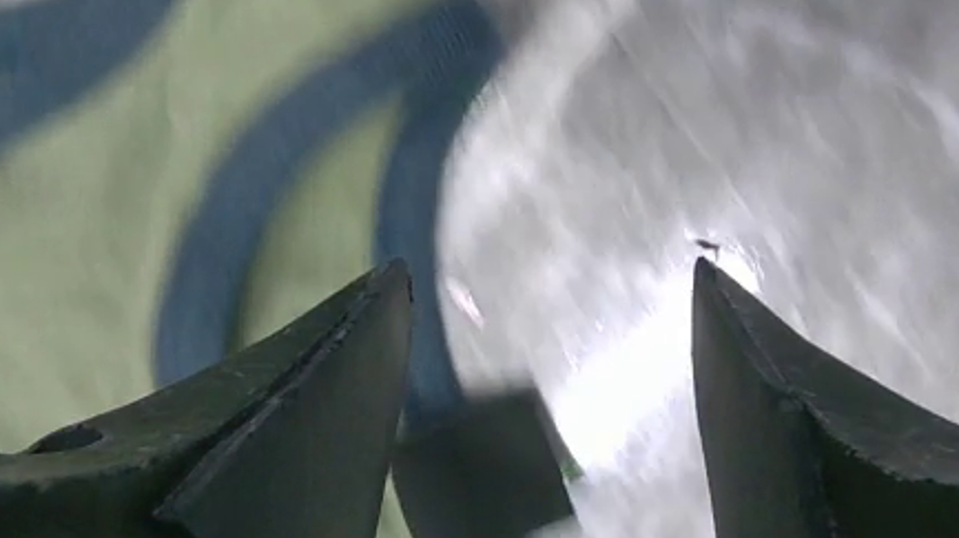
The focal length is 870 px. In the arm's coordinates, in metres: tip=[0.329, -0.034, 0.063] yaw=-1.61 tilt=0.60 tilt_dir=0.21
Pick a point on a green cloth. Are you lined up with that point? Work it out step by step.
Green cloth: pixel (7, 271)
Going straight down, the gripper lands at: (596, 191)
Gap right in the picture ≈ -0.158 m
Gap up in the picture ≈ -0.029 m
Picture right, in the arm's axes = (cos(yaw), sin(yaw)) = (cos(-1.61), sin(-1.61)) = (-0.039, -0.999)
Picture up, in the arm's axes = (-sin(yaw), cos(yaw)) = (0.999, -0.039)
Move = gap right · picture right + gap up · picture up = -0.158 · (-0.039, -0.999) + (-0.029) · (0.999, -0.039) = (-0.023, 0.159) m
New position = tip + move = (0.329, -0.034) + (-0.023, 0.159) = (0.306, 0.125) m
Length of the move = √((-0.023)² + 0.159²) = 0.161 m
Lined up (within 0.02 m)? 0.161 ≥ 0.02, so no
